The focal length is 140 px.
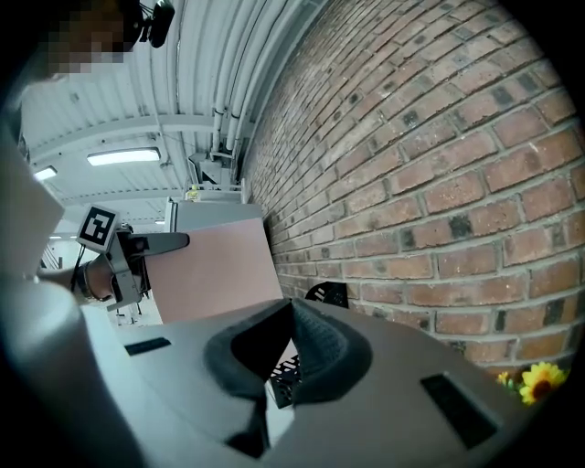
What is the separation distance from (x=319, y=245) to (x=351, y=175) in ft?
0.829

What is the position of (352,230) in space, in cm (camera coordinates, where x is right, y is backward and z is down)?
(16.4, -35.5, -0.4)

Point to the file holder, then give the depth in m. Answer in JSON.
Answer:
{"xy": [328, 293], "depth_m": 0.343}

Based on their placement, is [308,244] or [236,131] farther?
[236,131]

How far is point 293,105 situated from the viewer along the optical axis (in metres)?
0.577

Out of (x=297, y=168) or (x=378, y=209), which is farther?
(x=297, y=168)

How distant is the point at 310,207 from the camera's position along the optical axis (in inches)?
20.39

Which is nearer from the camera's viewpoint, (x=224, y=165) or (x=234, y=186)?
(x=234, y=186)

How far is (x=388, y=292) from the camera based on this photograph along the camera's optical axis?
262 millimetres

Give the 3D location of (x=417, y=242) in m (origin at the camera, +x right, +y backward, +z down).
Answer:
(0.244, -0.213, 0.020)

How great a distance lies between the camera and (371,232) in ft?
1.000

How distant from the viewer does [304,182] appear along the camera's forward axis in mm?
542

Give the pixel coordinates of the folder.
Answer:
(215,270)

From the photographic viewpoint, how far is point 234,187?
132.6cm

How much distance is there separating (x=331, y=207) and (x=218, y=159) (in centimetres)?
196.4

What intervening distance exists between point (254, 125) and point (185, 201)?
1.315 metres

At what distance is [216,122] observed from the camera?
1.033m

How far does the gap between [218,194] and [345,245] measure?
133.2 cm

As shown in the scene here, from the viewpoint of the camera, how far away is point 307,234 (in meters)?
0.542
